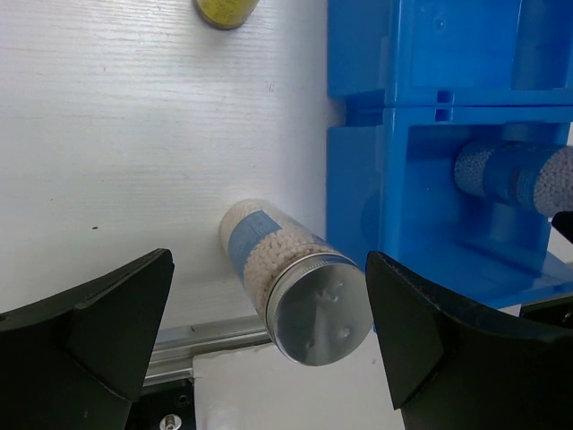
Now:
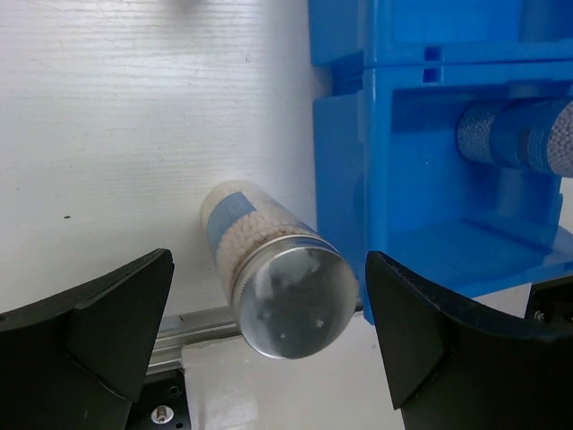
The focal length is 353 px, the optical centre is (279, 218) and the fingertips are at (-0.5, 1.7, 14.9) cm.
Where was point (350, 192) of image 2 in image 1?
[359, 214]
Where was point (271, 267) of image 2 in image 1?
[304, 282]
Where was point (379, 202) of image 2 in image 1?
[392, 224]
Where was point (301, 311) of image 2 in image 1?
[327, 322]
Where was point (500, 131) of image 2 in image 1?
[494, 169]
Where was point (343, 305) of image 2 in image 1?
[364, 317]
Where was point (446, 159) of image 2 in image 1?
[444, 189]
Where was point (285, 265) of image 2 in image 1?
[315, 280]
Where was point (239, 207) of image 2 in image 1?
[264, 225]
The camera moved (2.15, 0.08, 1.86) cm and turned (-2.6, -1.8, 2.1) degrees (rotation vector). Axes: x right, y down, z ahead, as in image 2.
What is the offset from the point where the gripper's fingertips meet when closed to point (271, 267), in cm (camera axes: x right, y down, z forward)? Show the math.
Match in image 1: (304, 282)
Lens distortion: small
With the camera's turn undone = (304, 282) rotated by (2.6, 1.8, -2.1) degrees = (317, 265)
Shift in x = 317 - 271 = 46 px
Pixels from centre = 317 - 279 = 38 px
Depth = (focal length * move right - pixels from centre * move ahead) / shift = (353 * 2.15 - 38 * 1.86) / 46 = (758.95 - 70.68) / 46 = 688.27 / 46 = 15.0 cm
Right of the camera = (x - centre x) * depth / focal length = (271 - 279) * 15.0 / 353 = -0.3 cm
Down from the camera = (y - centre y) * depth / focal length = (267 - 218) * 15.0 / 353 = 2.1 cm
Offset = (right, down, depth) - fingertips = (-0.3, 2.1, 15.0) - (-0.5, 1.7, 14.9) = (0.2, 0.4, 0.1) cm
If I closed now, would that point be between the fingertips? yes
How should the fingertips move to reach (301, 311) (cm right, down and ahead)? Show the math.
Match in image 1: (327, 322)
Lens distortion: small
With the camera's turn undone = (327, 322) rotated by (2.6, 1.8, -2.1) degrees = (341, 303)
Shift in x = 341 - 301 = 40 px
Pixels from centre = 341 - 279 = 62 px
Depth = (focal length * move right - pixels from centre * move ahead) / shift = (353 * 2.15 - 62 * 1.86) / 40 = (758.95 - 115.32) / 40 = 643.63 / 40 = 16.1 cm
Right of the camera = (x - centre x) * depth / focal length = (301 - 279) * 16.1 / 353 = 1.0 cm
Down from the camera = (y - centre y) * depth / focal length = (311 - 218) * 16.1 / 353 = 4.2 cm
Offset = (right, down, depth) - fingertips = (1.0, 4.2, 16.1) - (-0.5, 1.7, 14.9) = (1.5, 2.5, 1.2) cm
If I closed now, would that point be between the fingertips? no
